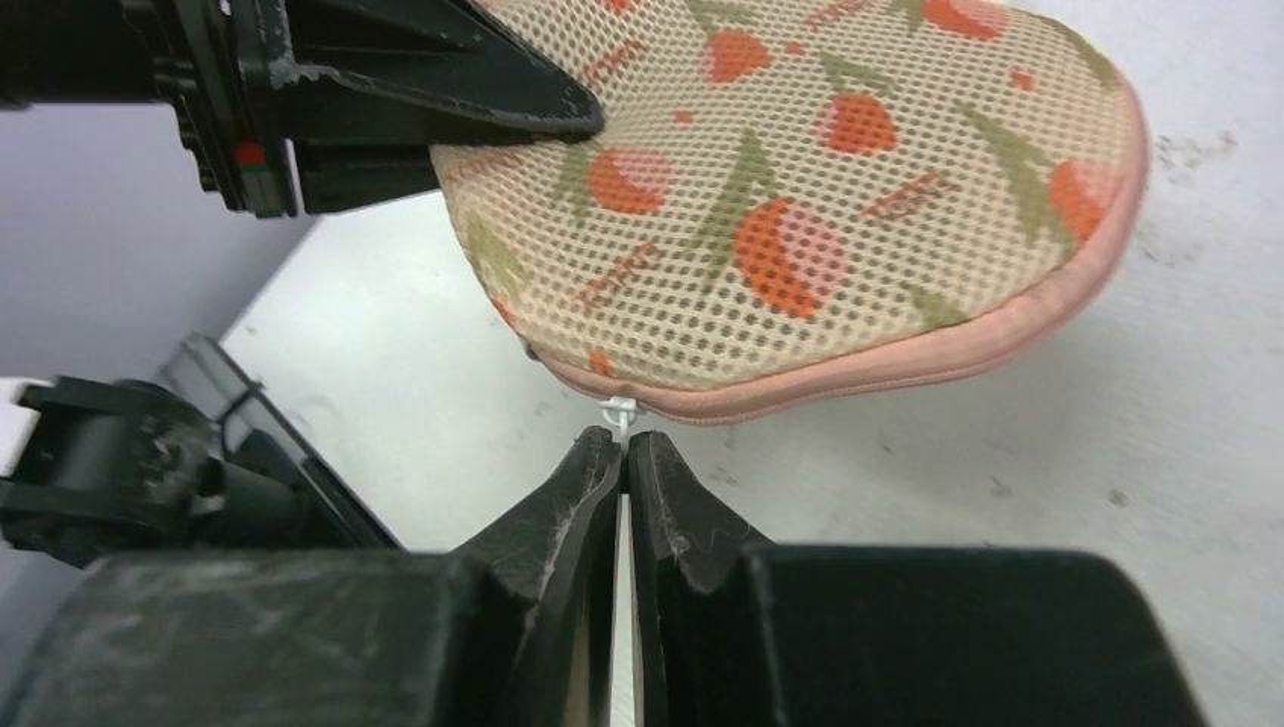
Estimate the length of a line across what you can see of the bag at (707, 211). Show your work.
Real span ~ 16.0 cm
Opposite edges: (448, 211), (1137, 211)
Span in pixels = 1137 - 448 = 689 px
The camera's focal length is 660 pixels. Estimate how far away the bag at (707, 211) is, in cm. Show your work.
Distance from the camera = focal length * real span / span in pixels = 660 * 16.0 / 689 = 15.3 cm
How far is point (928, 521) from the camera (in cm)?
25.8
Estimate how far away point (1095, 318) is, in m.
0.27
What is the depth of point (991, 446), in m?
0.26
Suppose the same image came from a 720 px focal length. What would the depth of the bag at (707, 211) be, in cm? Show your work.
Distance from the camera = focal length * real span / span in pixels = 720 * 16.0 / 689 = 16.7 cm
